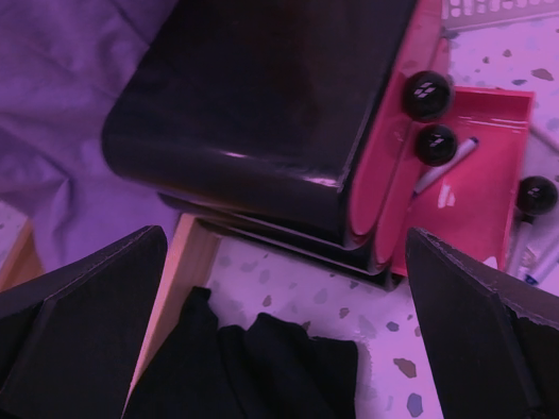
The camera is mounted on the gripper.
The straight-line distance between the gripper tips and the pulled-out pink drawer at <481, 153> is 266 mm.
